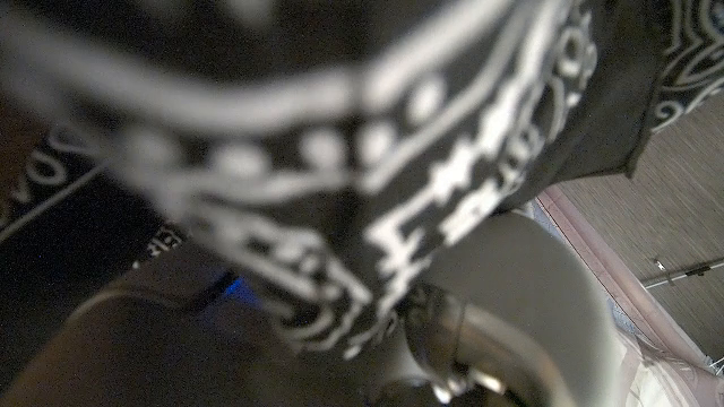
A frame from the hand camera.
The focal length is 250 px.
Point [609, 193] is at a depth of 1.46 m.
The distance between the lens and point [595, 195] is 1.50 m.
The camera's distance to point [635, 283] comes out to 0.75 m.
The distance from the camera to point [663, 155] is 1.30 m.
Between point [626, 251] and point [644, 329], the object deeper in the scene is point [626, 251].
In this image, the depth of point [619, 291] is roughly 0.74 m.
